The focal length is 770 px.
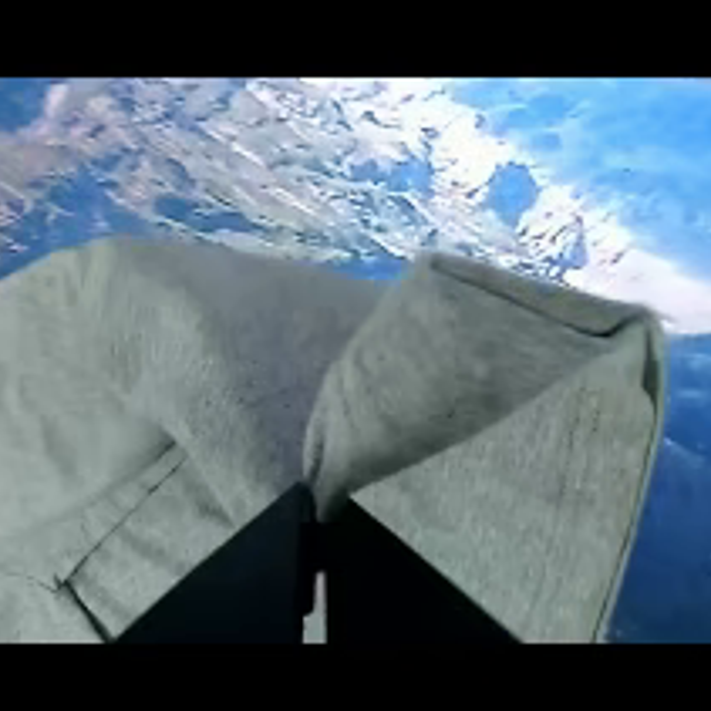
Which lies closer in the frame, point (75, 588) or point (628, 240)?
point (628, 240)

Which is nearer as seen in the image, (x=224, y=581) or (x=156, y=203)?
(x=224, y=581)

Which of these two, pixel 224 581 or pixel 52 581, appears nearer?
pixel 224 581

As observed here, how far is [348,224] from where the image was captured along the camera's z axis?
31.2 cm

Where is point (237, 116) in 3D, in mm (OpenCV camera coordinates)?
(-49, -98, 321)

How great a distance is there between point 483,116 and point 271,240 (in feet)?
0.32

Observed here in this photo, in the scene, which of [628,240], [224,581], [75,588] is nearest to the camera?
[224,581]

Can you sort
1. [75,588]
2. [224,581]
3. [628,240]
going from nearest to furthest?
[224,581]
[628,240]
[75,588]

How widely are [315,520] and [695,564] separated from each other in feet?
0.58

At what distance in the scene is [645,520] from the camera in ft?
0.96

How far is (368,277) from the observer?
1.032 ft

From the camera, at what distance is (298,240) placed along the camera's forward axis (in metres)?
0.32

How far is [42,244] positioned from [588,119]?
0.26 m

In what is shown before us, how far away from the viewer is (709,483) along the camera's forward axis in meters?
0.28

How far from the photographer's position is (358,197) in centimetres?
30.8

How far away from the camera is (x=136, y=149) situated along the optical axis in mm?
343

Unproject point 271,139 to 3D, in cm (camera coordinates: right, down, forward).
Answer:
(-3.4, -8.7, 31.7)

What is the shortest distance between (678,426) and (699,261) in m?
0.06

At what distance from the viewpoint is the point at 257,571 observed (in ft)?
0.46

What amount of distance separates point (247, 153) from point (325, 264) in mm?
56

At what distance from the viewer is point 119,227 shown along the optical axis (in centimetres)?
35.6

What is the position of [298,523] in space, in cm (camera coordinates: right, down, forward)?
(-1.2, 3.7, 16.6)

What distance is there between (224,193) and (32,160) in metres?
0.11
